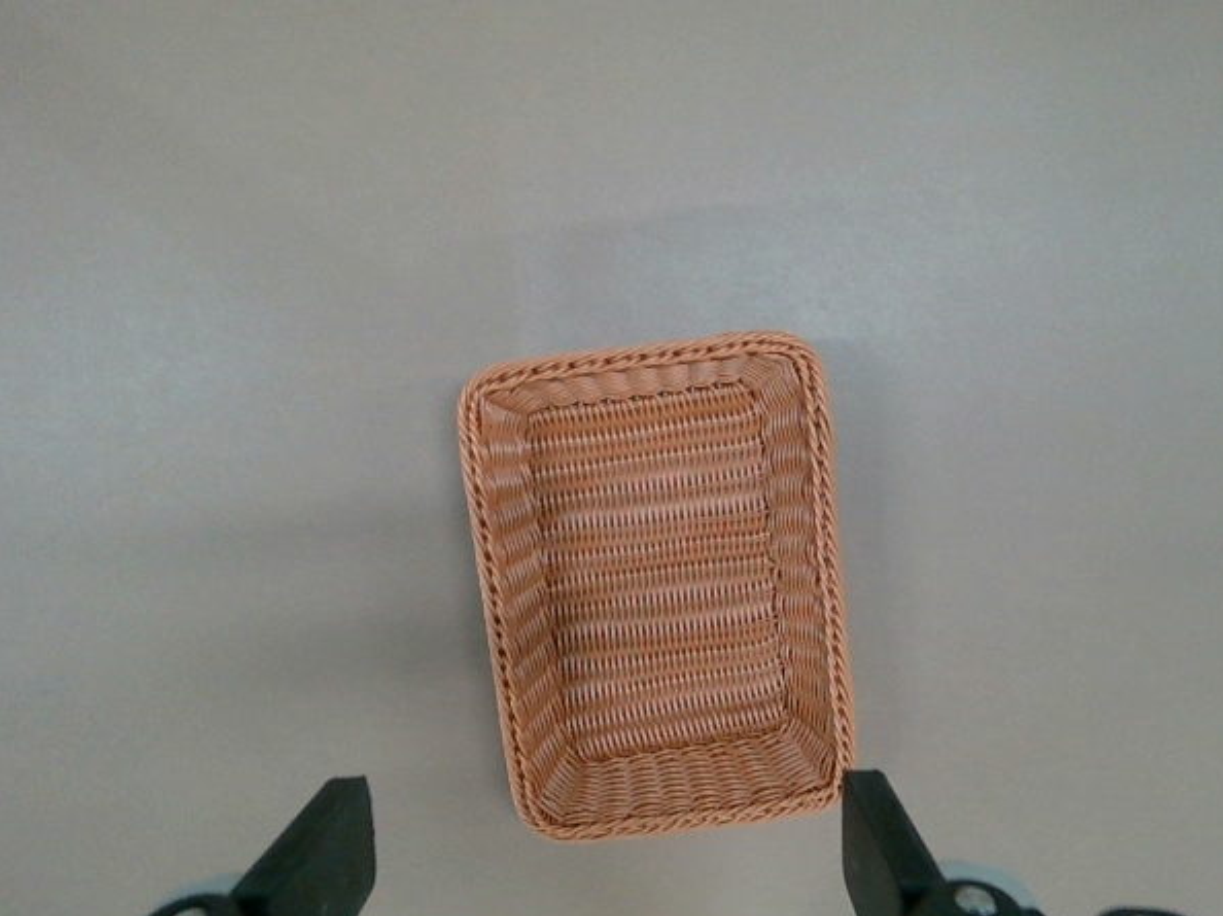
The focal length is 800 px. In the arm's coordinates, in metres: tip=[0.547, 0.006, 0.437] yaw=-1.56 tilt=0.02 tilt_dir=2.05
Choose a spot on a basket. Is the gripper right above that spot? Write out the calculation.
Basket: pixel (649, 484)
Where the gripper would land: (651, 506)
Gap right in the picture ≈ -0.001 m
Gap up in the picture ≈ 0.016 m
Picture right, in the arm's axes = (cos(yaw), sin(yaw)) = (cos(-1.56), sin(-1.56)) = (0.011, -1.000)
Picture up, in the arm's axes = (-sin(yaw), cos(yaw)) = (1.000, 0.011)
Move = gap right × picture right + gap up × picture up = -0.001 × (0.011, -1.000) + 0.016 × (1.000, 0.011) = (0.016, 0.001) m
New position = tip + move = (0.547, 0.006) + (0.016, 0.001) = (0.563, 0.007) m
Distance to move = √(0.016² + 0.001²) = 0.016 m
Lined up (within 0.02 m)? 0.016 < 0.02, so yes
